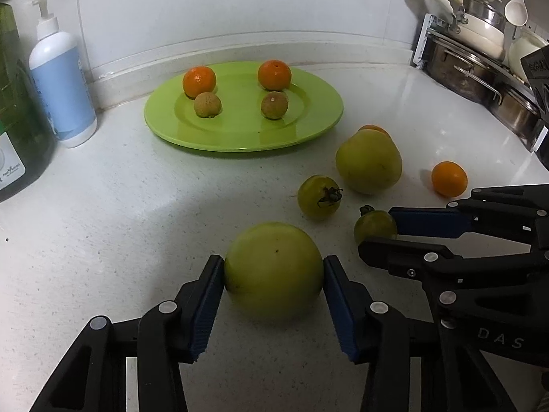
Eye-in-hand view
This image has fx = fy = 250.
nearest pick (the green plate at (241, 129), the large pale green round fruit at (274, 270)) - The large pale green round fruit
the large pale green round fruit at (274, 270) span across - 4 cm
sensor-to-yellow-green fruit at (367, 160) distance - 16 cm
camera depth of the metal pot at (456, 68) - 37 cm
